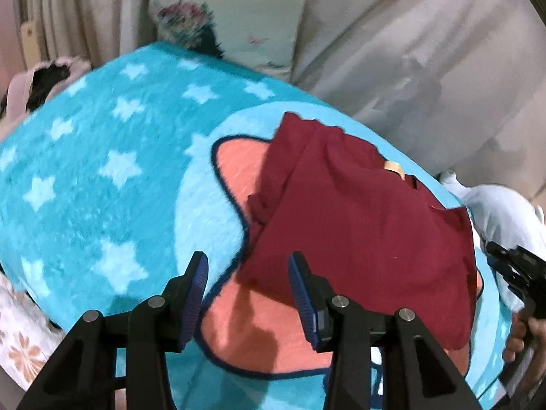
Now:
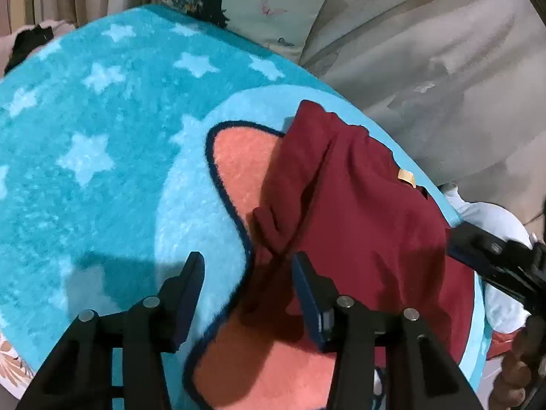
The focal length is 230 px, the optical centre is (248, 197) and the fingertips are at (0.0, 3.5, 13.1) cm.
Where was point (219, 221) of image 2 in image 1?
[223, 206]
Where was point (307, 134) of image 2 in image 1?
[287, 138]
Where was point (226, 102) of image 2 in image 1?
[225, 121]
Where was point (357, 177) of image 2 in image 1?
[334, 168]
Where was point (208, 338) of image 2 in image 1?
[214, 294]
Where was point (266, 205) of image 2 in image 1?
[257, 193]
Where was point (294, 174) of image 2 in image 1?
[278, 169]
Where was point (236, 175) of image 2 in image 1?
[235, 174]
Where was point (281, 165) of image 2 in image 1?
[268, 164]
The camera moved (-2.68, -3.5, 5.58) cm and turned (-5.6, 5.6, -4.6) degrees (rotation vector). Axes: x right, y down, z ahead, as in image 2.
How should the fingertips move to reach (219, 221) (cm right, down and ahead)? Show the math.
In image 1: (223, 206)
Lens distortion: small
Corrected for the turn = (223, 206) rotated by (5.6, -5.6, 4.6) degrees = (200, 180)
Shift in y = 180 − 221 = -41 px
Pixels from centre = 180 − 197 = -17 px
Depth = (focal length × move down − pixels from centre × move ahead) ÷ shift = (230 × (-3.5) − (-17) × 5.58) ÷ (-41) = (-805 − (-94.86)) ÷ (-41) = -710.14 ÷ (-41) = 17.3 cm
Right of the camera = (x − centre x) × depth ÷ focal length = (219 − 248) × 17.3 ÷ 230 = -2.2 cm
Down from the camera = (y − centre y) × depth ÷ focal length = (221 − 197) × 17.3 ÷ 230 = 1.8 cm
Offset = (right, down, depth) − fingertips = (-2.2, 1.8, 17.3) − (0.0, 3.5, 13.1) = (-2.2, -1.7, 4.2) cm
Would the fingertips close on that exact spot? no
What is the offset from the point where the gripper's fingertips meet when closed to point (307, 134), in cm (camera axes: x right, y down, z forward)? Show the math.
In image 1: (287, 138)
Lens distortion: small
Corrected for the turn = (287, 138) rotated by (5.6, -5.6, 4.6) degrees = (271, 117)
Shift in x = 271 − 307 = -36 px
Pixels from centre = 271 − 248 = 23 px
Depth = (focal length × move right − pixels from centre × move ahead) ÷ shift = (230 × (-2.68) − 23 × 5.58) ÷ (-36) = (-616.4 − 128.34) ÷ (-36) = -744.74 ÷ (-36) = 20.7 cm
Right of the camera ≈ 5.6 cm
Down from the camera ≈ -6.0 cm
Offset = (right, down, depth) − fingertips = (5.6, -6.0, 20.7) − (0.0, 3.5, 13.1) = (5.6, -9.5, 7.6) cm
Would the fingertips close on that exact spot? no
